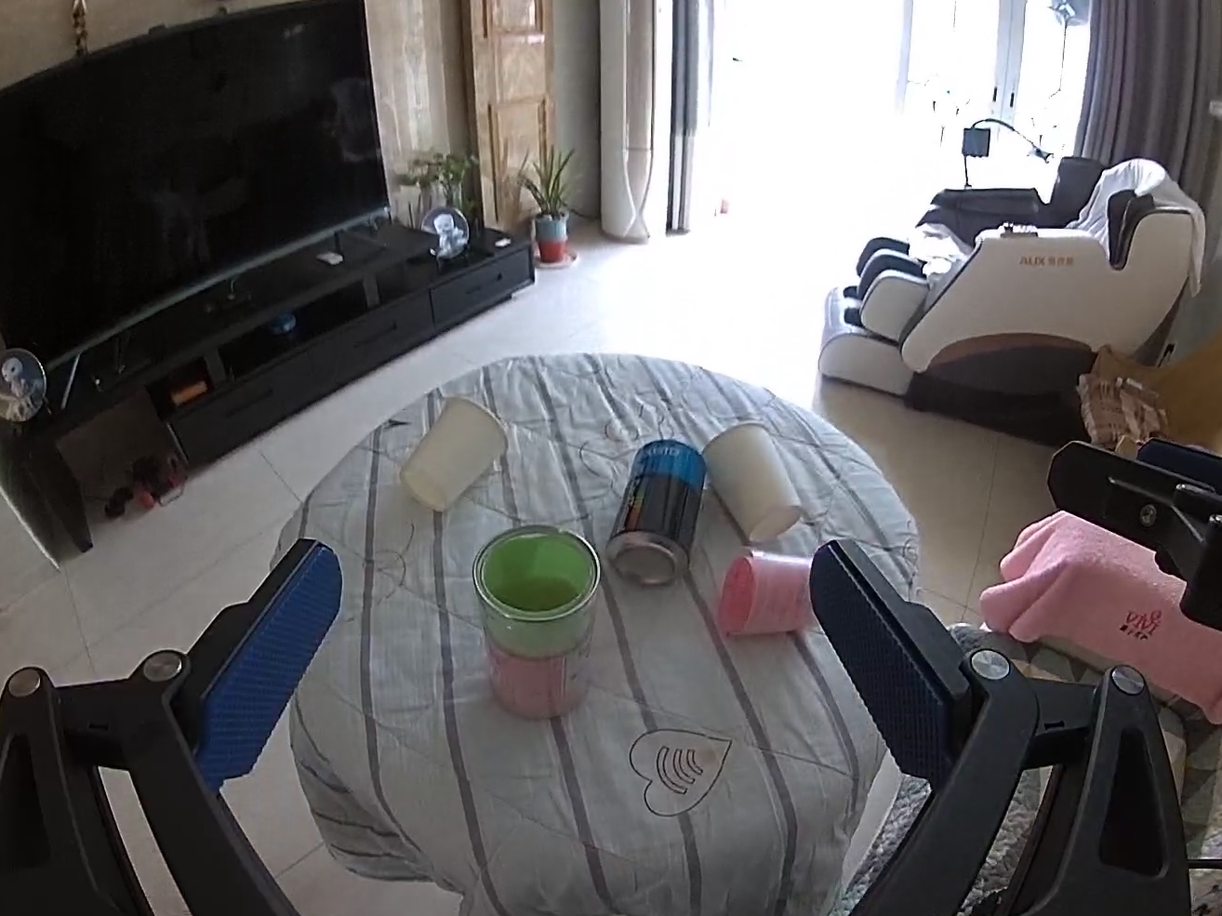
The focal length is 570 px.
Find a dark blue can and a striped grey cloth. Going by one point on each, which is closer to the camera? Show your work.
Dark blue can: at (658, 513), depth ~ 42.8 cm
Striped grey cloth: at (676, 810), depth ~ 28.3 cm
Compare the depths: 28.3 < 42.8
Closer: striped grey cloth
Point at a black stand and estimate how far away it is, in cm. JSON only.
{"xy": [287, 343], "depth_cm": 170.0}
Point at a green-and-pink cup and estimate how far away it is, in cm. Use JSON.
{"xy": [535, 622], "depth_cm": 27.7}
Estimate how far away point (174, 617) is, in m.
1.100
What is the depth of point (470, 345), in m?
2.111
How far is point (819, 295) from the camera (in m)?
2.448
